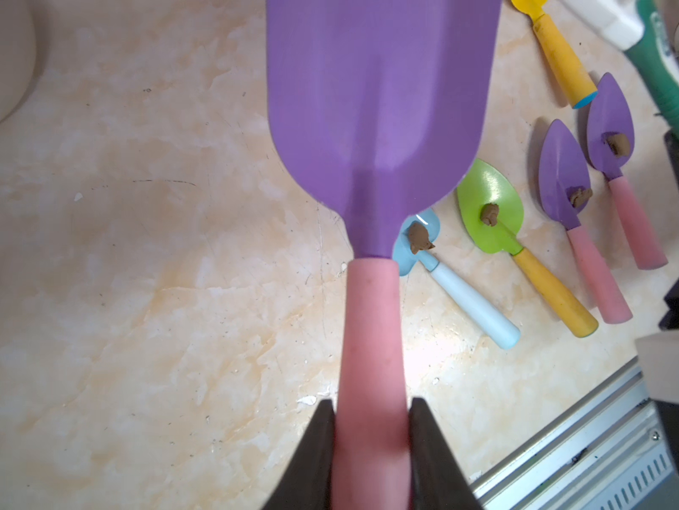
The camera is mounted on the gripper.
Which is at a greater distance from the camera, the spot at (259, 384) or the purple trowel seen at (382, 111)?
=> The spot at (259, 384) is deeper.
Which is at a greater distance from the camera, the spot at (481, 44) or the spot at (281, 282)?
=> The spot at (281, 282) is deeper.
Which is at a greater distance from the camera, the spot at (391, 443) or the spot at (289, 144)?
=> The spot at (289, 144) is deeper.
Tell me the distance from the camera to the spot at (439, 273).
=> Maybe 27.1 centimetres.
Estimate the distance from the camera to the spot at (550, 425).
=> Estimated at 29.5 centimetres.
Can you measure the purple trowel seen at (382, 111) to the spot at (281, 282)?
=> The distance is about 19.4 centimetres.
